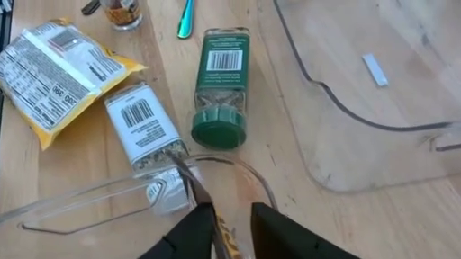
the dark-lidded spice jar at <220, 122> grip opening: 4.0 cm
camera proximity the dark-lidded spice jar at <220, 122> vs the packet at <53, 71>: the dark-lidded spice jar
